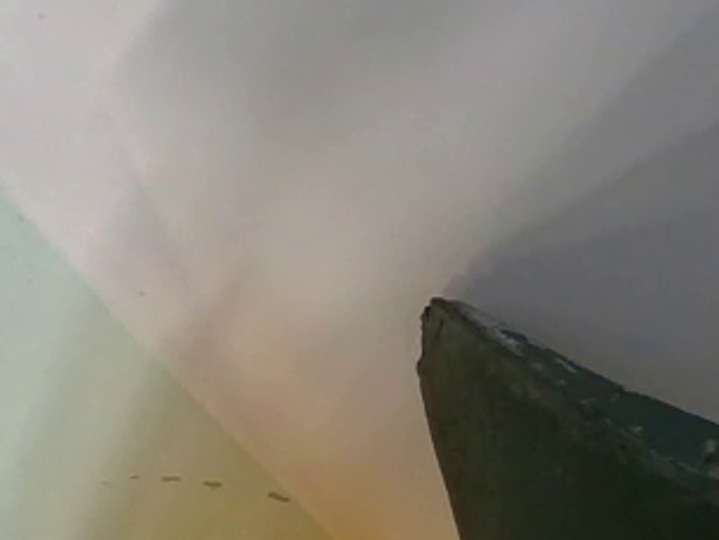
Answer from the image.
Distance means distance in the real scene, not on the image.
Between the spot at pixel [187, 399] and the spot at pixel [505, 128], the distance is 7.9 centimetres.
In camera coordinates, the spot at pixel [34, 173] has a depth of 20.4 centimetres.
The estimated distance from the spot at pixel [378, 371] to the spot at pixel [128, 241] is 5.8 centimetres.
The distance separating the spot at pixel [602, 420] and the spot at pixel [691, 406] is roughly 3.6 centimetres.
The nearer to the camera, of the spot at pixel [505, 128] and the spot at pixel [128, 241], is the spot at pixel [505, 128].
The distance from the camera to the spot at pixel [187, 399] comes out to 18.7 centimetres.
